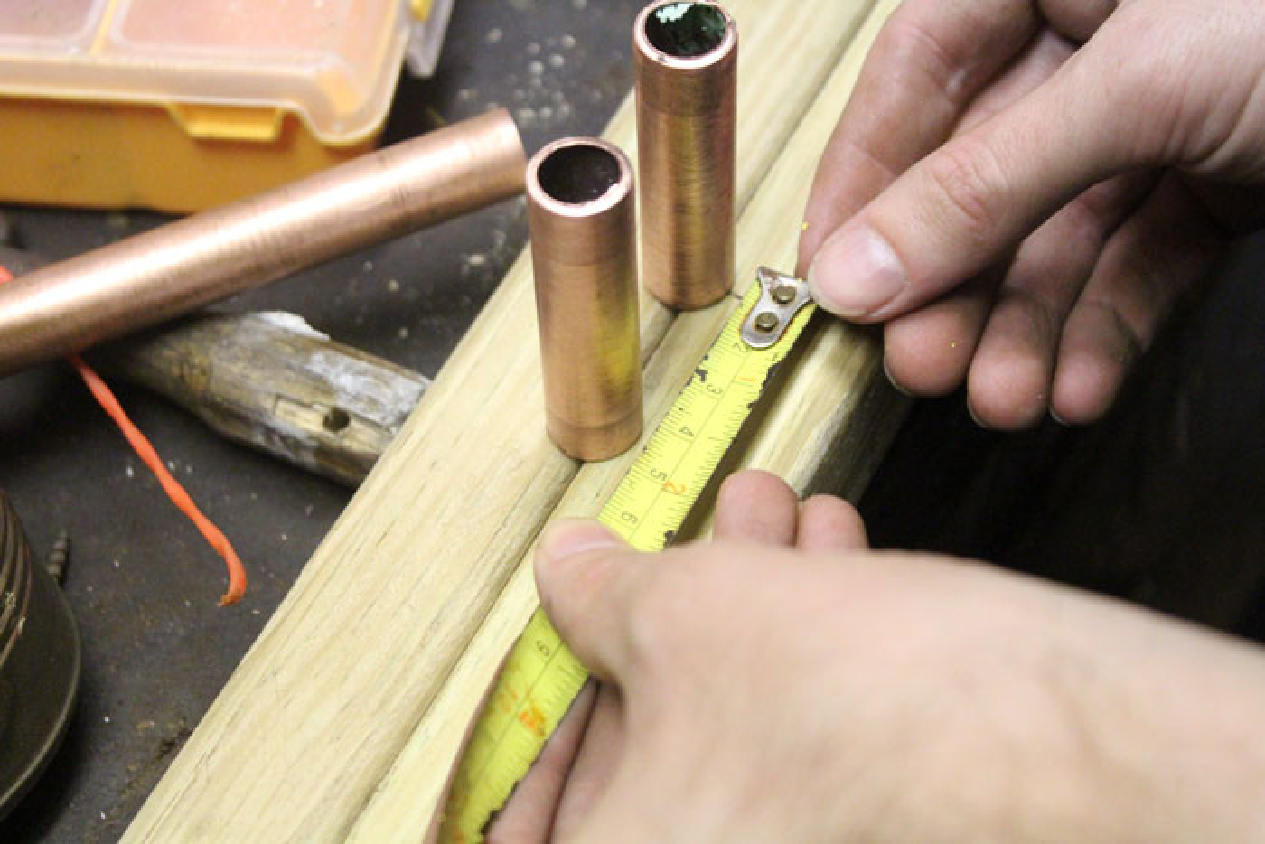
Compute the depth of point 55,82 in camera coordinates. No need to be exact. About 34 centimetres.
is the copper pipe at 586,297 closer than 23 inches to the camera Yes.
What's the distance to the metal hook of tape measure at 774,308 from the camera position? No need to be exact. Its depth is about 29 centimetres.
